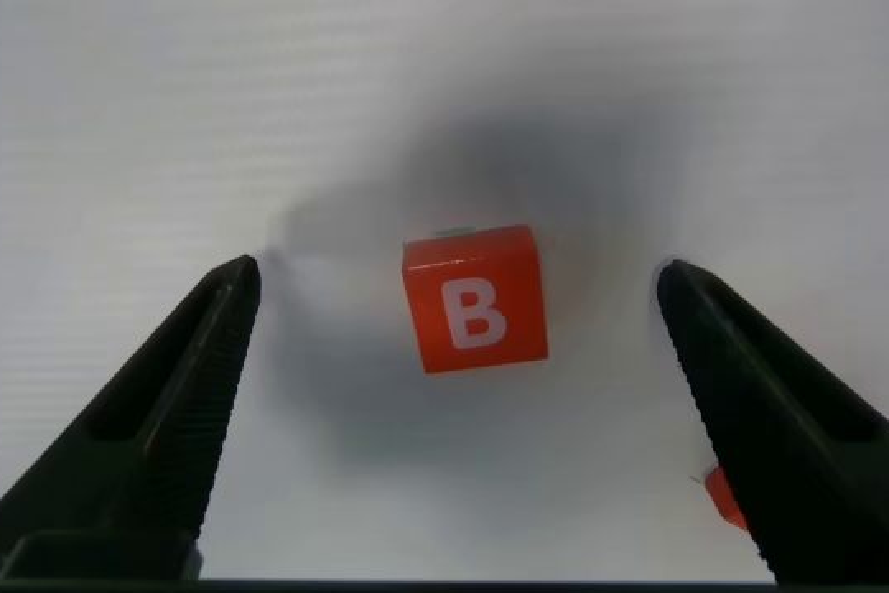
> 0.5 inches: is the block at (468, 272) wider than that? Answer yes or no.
Yes
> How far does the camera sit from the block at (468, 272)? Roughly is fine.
Roughly 12 centimetres
